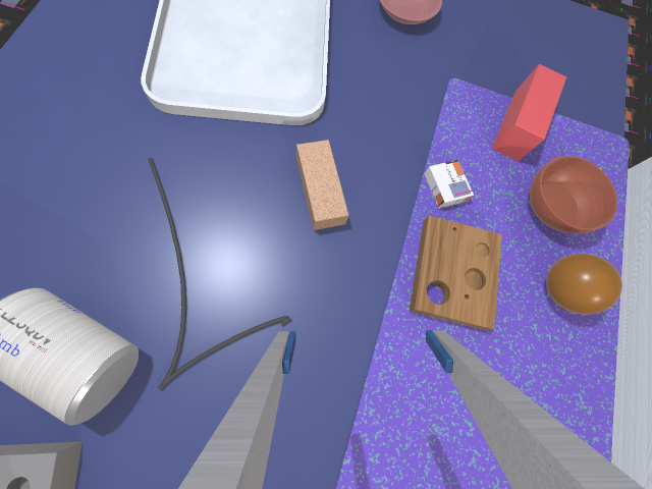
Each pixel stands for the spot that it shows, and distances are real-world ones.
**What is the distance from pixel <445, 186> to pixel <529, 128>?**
approximately 12.0 centimeters

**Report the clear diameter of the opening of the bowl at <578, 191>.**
approximately 9.1 centimeters

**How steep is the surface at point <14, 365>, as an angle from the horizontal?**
approximately 20°

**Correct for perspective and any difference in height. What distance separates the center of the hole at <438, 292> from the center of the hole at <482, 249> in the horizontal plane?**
approximately 7.6 centimeters

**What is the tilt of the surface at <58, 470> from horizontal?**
approximately 89°

